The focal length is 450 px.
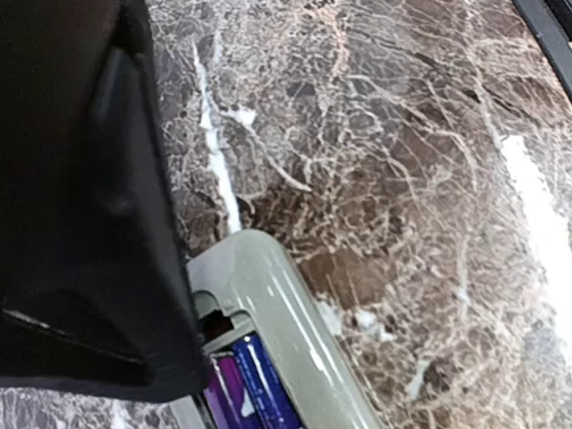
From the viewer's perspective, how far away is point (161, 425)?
0.431 feet

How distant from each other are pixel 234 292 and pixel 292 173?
0.045m

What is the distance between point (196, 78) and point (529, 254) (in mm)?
131

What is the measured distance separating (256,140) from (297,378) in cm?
7.9

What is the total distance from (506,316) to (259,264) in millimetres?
67

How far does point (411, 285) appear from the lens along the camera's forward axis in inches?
4.66

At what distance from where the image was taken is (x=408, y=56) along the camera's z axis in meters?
0.139

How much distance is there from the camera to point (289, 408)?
0.101 meters

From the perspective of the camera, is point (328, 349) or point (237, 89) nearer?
point (328, 349)

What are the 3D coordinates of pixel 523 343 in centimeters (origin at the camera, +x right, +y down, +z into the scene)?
(6.2, 3.3, 10.3)

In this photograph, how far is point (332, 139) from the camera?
0.140 m

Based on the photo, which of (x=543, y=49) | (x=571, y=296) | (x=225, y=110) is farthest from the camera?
(x=225, y=110)

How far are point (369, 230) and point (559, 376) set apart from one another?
67 millimetres

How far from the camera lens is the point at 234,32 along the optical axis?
0.168 m

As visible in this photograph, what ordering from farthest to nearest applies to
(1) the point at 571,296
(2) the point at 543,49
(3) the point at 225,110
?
(3) the point at 225,110 → (2) the point at 543,49 → (1) the point at 571,296

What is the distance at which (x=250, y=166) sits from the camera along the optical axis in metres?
0.147

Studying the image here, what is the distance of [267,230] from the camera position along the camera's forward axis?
0.138 meters

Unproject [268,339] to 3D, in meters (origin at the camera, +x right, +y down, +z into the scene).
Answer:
(-0.004, 0.030, 0.106)

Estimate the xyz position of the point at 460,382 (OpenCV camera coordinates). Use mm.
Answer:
(45, 44, 106)

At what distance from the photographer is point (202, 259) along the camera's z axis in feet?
0.404

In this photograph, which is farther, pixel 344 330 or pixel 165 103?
pixel 165 103

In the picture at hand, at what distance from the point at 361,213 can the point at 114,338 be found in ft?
0.250

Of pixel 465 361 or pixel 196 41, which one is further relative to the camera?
pixel 196 41
